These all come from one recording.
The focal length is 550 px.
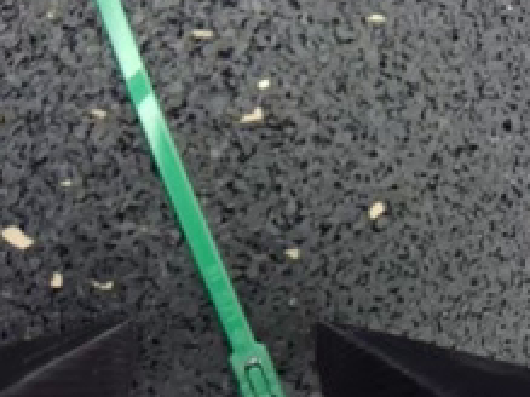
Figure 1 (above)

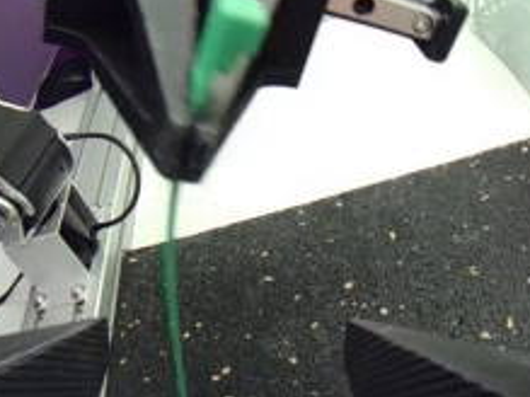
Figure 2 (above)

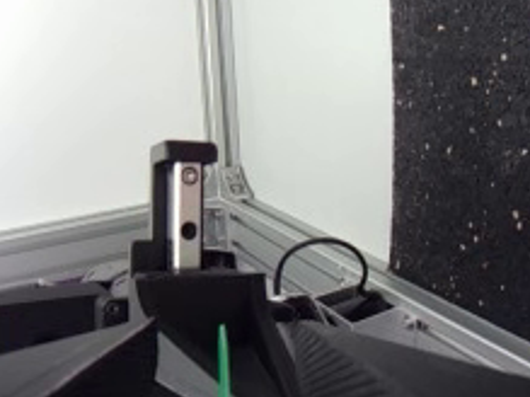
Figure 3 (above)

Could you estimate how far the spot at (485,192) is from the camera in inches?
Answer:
About 16.2 inches
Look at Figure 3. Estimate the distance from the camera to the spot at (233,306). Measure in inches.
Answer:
About 7.5 inches
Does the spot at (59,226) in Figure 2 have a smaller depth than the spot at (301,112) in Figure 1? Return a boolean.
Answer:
False
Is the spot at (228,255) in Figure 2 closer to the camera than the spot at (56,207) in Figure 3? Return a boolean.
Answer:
True
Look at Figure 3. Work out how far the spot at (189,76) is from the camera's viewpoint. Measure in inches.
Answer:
About 31.2 inches
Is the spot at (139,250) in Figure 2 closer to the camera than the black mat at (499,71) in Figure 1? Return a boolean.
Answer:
False
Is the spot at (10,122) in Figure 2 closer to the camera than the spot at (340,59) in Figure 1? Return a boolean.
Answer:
False
